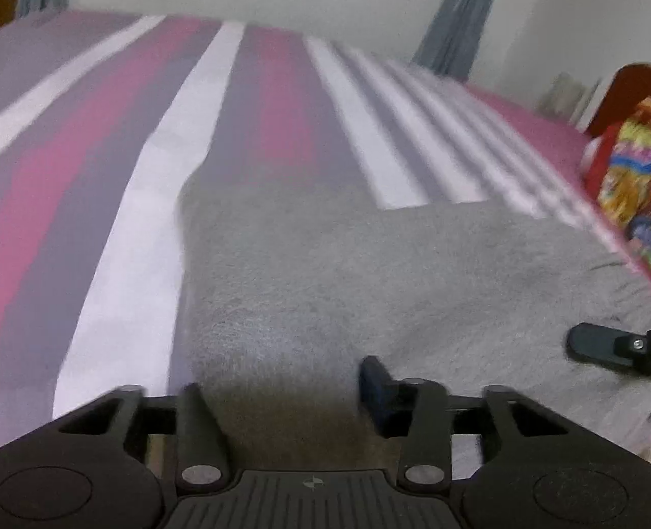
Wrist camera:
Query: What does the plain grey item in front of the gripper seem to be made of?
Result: Soft fabric
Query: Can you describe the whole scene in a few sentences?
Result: A bed with a grey, white and pink striped cover fills most of the view, with a plain grey cloth lying on it. Black gripper fingers reach in from the bottom edge, and another dark gripper-like part shows at the right. A colourful patterned item sits at the far right, and a blue-grey curtain hangs near a pale wall in the background.
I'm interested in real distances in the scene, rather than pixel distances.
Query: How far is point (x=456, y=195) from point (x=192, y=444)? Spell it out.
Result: forty-one centimetres
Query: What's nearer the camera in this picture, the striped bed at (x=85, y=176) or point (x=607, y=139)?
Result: the striped bed at (x=85, y=176)
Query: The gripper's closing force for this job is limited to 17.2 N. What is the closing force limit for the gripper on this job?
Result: 17.2 N
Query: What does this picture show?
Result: A black gripper is positioned at a plain grey cloth on a bed with a striped cover.
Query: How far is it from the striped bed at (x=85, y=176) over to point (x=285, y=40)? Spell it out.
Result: sixty-seven centimetres
